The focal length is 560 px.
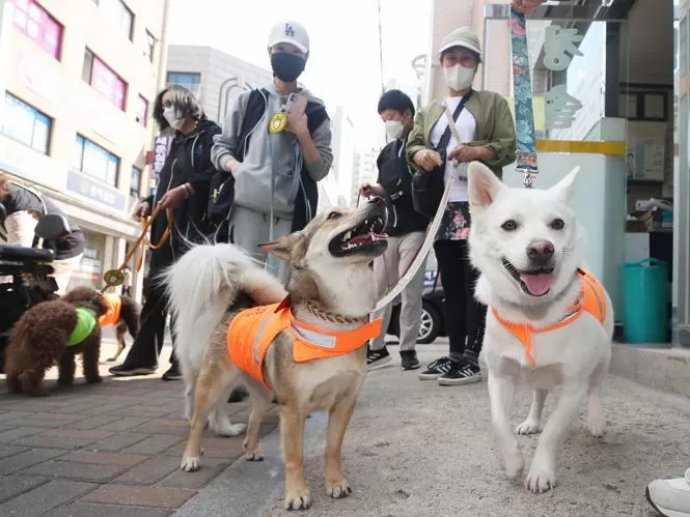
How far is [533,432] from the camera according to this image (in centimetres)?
261

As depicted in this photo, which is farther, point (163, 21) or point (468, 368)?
point (163, 21)

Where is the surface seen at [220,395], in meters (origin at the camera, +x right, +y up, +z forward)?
(-0.57, -0.63, 2.58)

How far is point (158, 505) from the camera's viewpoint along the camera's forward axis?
6.33 feet

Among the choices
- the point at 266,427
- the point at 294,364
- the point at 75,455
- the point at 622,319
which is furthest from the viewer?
the point at 622,319

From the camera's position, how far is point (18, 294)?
4418 millimetres

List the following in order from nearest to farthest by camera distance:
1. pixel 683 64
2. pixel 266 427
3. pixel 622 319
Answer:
1. pixel 266 427
2. pixel 683 64
3. pixel 622 319

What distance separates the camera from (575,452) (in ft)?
7.55

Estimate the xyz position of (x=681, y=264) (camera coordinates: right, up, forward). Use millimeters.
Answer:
(2360, -44, 3968)

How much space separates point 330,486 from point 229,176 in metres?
2.18

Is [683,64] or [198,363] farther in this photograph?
[683,64]

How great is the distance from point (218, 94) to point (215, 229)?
27657mm

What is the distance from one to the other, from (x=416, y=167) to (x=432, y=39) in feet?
60.4

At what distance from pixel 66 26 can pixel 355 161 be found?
52.6 m

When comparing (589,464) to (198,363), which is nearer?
(589,464)

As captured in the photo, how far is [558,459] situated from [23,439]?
248 centimetres

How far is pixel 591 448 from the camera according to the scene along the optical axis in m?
2.34

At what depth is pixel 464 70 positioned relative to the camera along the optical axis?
3.66 metres

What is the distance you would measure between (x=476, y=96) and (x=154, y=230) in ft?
9.15

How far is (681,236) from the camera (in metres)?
3.98

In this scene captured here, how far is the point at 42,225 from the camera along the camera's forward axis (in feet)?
14.4

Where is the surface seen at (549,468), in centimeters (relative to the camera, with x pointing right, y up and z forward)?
(70, -72, 193)

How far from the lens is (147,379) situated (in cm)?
477
